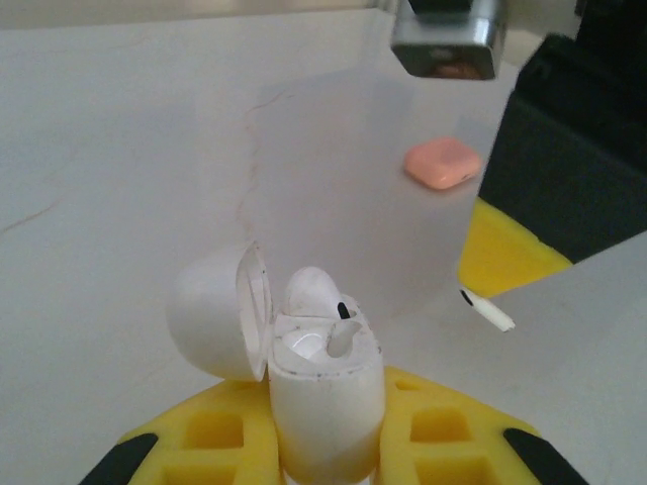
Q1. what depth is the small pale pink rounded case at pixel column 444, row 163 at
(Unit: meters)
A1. 0.291 meters

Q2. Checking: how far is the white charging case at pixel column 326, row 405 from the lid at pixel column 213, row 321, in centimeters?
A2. 2.1 centimeters

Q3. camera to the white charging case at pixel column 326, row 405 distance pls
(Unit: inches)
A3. 2.4 inches

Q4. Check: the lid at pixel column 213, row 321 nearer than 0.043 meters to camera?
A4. no

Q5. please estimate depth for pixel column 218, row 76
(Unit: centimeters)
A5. 38.2 centimeters

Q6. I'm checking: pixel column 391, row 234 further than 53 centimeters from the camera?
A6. no

